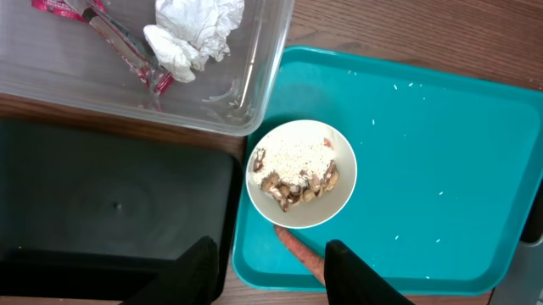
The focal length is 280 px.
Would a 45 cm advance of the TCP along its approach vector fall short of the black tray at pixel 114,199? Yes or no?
no

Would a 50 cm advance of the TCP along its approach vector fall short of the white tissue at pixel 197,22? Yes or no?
no

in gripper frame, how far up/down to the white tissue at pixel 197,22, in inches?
up: 2.7 in

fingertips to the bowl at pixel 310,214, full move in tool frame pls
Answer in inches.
right: 1.7 in / down: 5.1 in / forward: 7.2 in

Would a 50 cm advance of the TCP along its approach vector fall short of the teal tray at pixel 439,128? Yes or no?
no

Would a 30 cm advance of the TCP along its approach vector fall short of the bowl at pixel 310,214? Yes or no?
no

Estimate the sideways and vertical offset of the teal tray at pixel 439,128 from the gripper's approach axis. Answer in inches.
right: 8.5 in / down: 2.1 in

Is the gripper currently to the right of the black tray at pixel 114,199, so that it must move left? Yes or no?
yes

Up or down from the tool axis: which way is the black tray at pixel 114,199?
down

